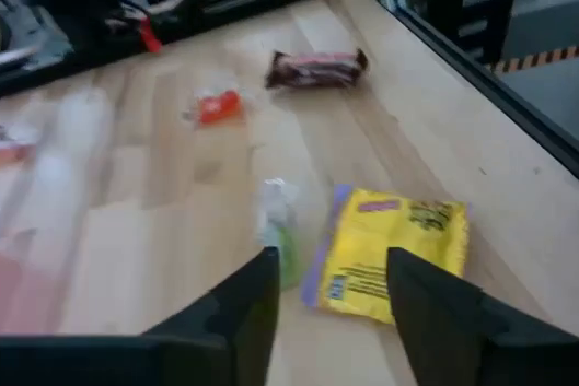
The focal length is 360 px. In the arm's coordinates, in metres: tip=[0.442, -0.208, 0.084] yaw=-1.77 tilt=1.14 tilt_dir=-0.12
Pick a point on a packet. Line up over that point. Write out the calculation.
Packet: at (375, 235)
Going straight down, the gripper lands at: (353, 360)
Error right in the image: about 0.018 m
Error up in the image: about 0.056 m
Image right, in the arm's axes = (cos(yaw), sin(yaw)) = (cos(-1.77), sin(-1.77)) = (-0.198, -0.980)
Image up, in the arm's axes = (-sin(yaw), cos(yaw)) = (0.980, -0.198)
Move = error right * image right + error up * image up = 0.018 * (-0.198, -0.980) + 0.056 * (0.980, -0.198) = (0.051, -0.029) m
New position = tip + move = (0.442, -0.208) + (0.051, -0.029) = (0.493, -0.237) m
Distance to move = sqrt(0.051^2 + (-0.029)^2) = 0.059 m
Lined up already (within 0.02 m)? 0.059 >= 0.02, so no
